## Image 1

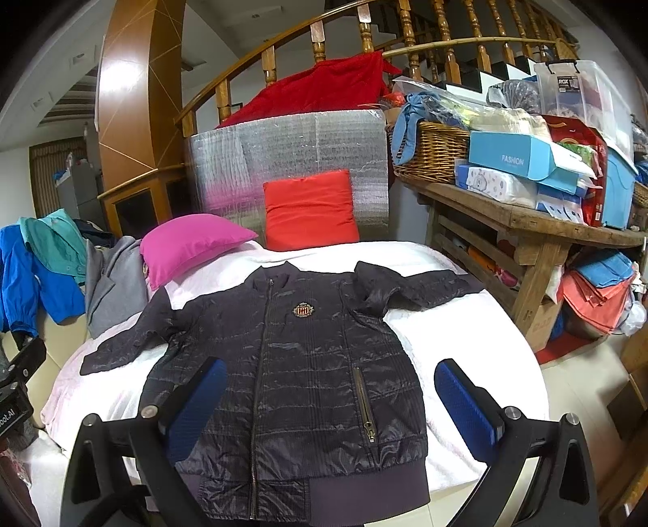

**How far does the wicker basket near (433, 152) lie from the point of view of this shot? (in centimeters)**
approx. 69 centimeters

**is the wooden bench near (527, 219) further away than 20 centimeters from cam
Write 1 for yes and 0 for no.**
1

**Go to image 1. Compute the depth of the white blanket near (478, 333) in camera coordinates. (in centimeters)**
approx. 46 centimeters

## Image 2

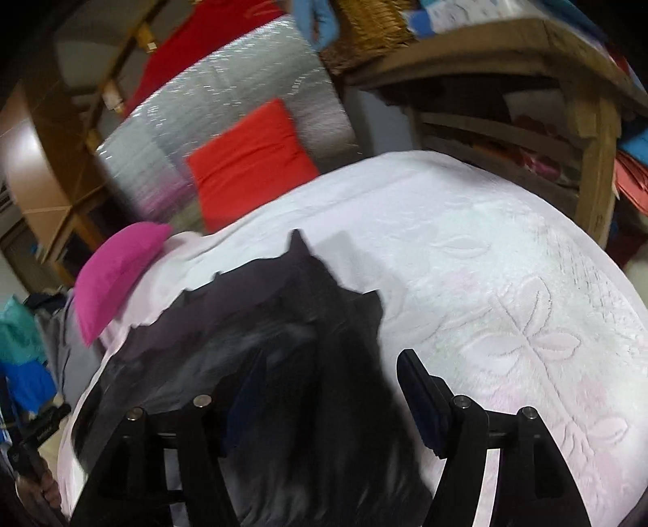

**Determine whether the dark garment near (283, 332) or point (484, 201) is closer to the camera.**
the dark garment near (283, 332)

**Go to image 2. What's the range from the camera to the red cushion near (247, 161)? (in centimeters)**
approx. 67 centimeters

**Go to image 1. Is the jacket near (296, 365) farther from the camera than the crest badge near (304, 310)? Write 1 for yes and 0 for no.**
0

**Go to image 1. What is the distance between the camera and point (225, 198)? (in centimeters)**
approx. 112 centimeters

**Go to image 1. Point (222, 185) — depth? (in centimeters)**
approx. 109 centimeters

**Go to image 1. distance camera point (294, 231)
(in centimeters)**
approx. 100 centimeters

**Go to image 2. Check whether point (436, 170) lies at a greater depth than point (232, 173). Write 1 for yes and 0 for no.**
0

